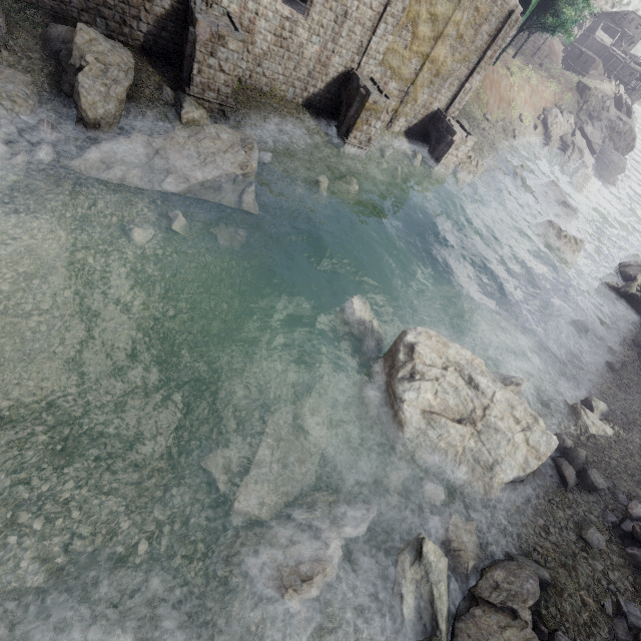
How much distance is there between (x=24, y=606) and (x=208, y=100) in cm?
1964

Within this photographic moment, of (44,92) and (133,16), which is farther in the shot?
(133,16)

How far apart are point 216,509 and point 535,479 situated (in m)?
11.5

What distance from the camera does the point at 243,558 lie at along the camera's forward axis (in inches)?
318

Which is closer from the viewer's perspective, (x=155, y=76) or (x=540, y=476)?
(x=540, y=476)

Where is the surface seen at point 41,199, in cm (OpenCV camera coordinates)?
(-991, -429, 1138)

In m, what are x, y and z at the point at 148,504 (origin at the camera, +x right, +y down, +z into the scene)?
(-4.49, 4.81, 8.38)

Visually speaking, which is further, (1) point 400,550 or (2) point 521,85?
(2) point 521,85

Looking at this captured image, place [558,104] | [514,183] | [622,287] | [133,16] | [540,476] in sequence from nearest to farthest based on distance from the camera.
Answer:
1. [540,476]
2. [133,16]
3. [622,287]
4. [514,183]
5. [558,104]

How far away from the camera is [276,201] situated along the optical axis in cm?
1692

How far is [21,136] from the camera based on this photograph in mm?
11828

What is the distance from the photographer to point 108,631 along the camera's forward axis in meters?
6.79

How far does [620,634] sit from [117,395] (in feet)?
52.7

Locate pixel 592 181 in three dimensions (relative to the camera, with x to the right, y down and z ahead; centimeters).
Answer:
(3868, -1973, 4559)

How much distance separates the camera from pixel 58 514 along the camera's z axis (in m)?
7.60

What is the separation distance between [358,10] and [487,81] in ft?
92.7

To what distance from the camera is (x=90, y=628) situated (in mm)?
6723

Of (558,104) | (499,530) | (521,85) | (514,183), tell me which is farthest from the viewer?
(558,104)

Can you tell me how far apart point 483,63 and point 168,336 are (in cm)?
2906

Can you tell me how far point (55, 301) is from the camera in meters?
10.2

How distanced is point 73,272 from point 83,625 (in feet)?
31.5

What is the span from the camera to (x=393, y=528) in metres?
10.0

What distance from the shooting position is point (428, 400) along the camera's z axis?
1112 centimetres
